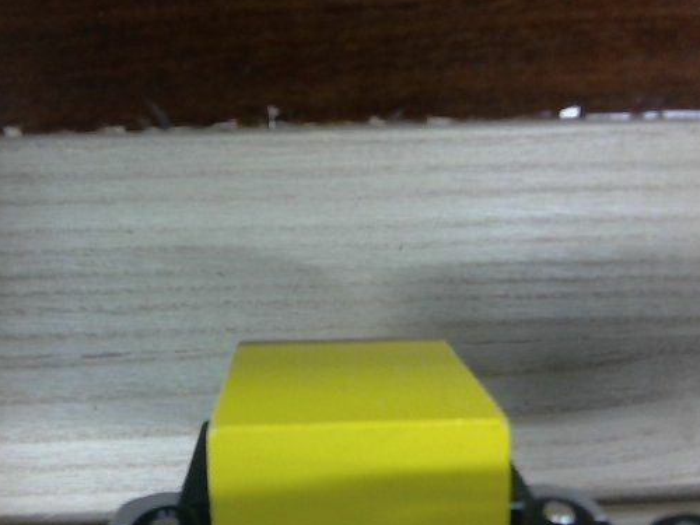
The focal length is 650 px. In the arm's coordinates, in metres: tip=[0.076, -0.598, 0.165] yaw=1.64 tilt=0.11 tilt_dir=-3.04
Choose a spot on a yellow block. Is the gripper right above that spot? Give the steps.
Yellow block: pixel (350, 448)
Spot straight below the gripper: (341, 453)
Gap right in the picture ≈ -0.001 m
Gap up in the picture ≈ 0.020 m
Picture right, in the arm's axes = (cos(yaw), sin(yaw)) = (cos(1.64), sin(1.64)) = (-0.069, 0.998)
Picture up, in the arm's axes = (-sin(yaw), cos(yaw)) = (-0.998, -0.069)
Move = gap right * picture right + gap up * picture up = -0.001 * (-0.069, 0.998) + 0.020 * (-0.998, -0.069) = (-0.020, -0.002) m
Goal = tip + move = (0.076, -0.598) + (-0.020, -0.002) = (0.056, -0.600) m
Distance to move = sqrt((-0.020)^2 + (-0.002)^2) = 0.02010 m
Lined up (within 0.02 m)? 0.02010 >= 0.02, so no
